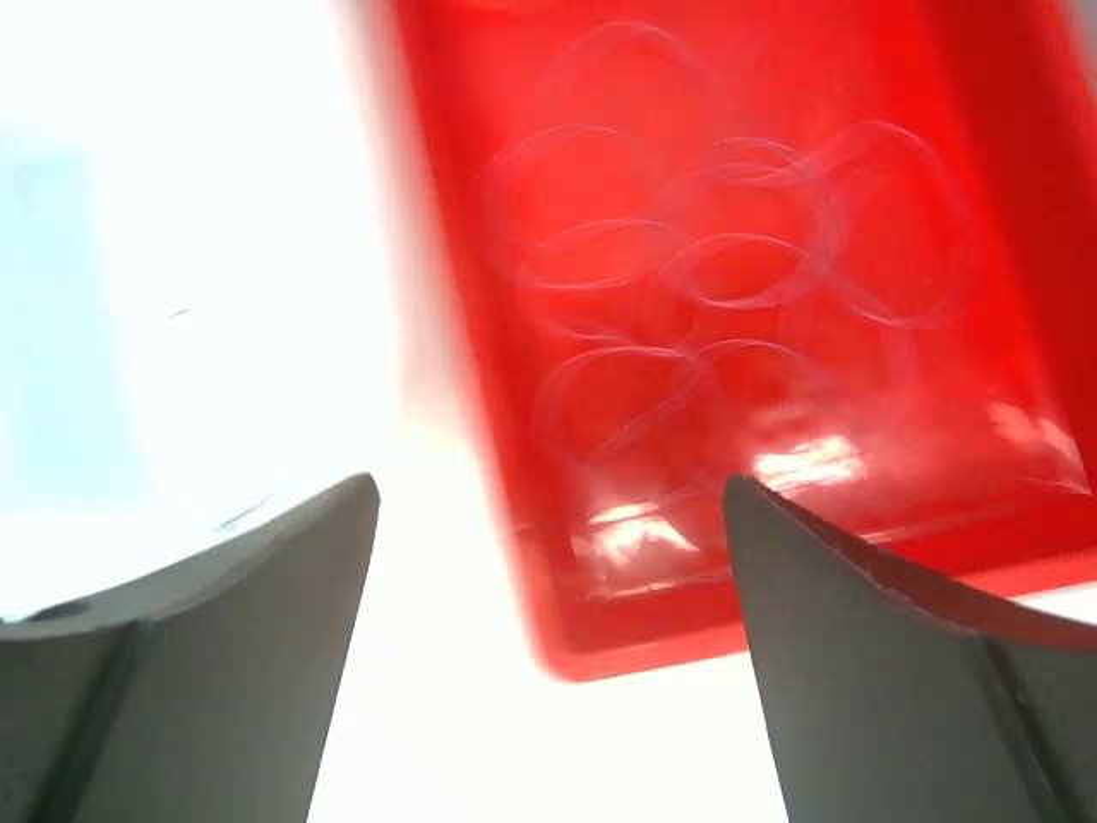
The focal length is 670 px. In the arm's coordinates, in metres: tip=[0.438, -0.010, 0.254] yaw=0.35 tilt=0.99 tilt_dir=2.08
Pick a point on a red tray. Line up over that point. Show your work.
Red tray: pixel (775, 240)
Spot straight below the gripper: (647, 473)
Offset right in the image ≈ 0.074 m
Offset up in the image ≈ 0.135 m
Image right, in the arm's axes = (cos(yaw), sin(yaw)) = (cos(0.35), sin(0.35)) = (0.939, 0.343)
Image up, in the arm's axes = (-sin(yaw), cos(yaw)) = (-0.343, 0.939)
Move = offset right × image right + offset up × image up = 0.074 × (0.939, 0.343) + 0.135 × (-0.343, 0.939) = (0.023, 0.152) m
New position = tip + move = (0.438, -0.010) + (0.023, 0.152) = (0.461, 0.142) m
Distance to move = √(0.023² + 0.152²) = 0.154 m
Lined up before the move (within 0.02 m)? 0.154 ≥ 0.02, so no
